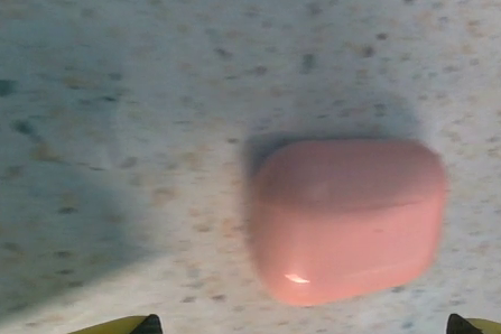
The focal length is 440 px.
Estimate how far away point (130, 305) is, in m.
0.110
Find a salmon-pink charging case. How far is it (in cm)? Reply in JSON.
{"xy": [346, 212], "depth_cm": 11.0}
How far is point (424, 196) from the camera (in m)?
0.121
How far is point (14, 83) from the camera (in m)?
0.089
